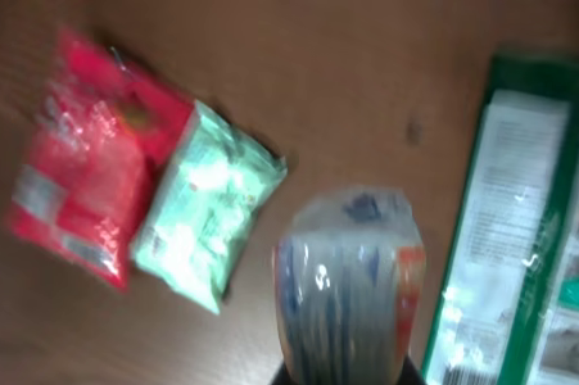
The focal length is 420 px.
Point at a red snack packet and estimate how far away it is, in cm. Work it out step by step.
Pixel: (113, 121)
Edges: (57, 253), (129, 65)
Span in the image = sqrt((129 - 57)**2 + (253 - 65)**2) = 201 px
Physical span ~ 15.7 cm
Distance from the camera = focal length * physical span / span in the image = 420 * 15.7 / 201 = 32.8 cm
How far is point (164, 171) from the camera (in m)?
0.32
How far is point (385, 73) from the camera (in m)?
0.32
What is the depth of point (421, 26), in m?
0.31
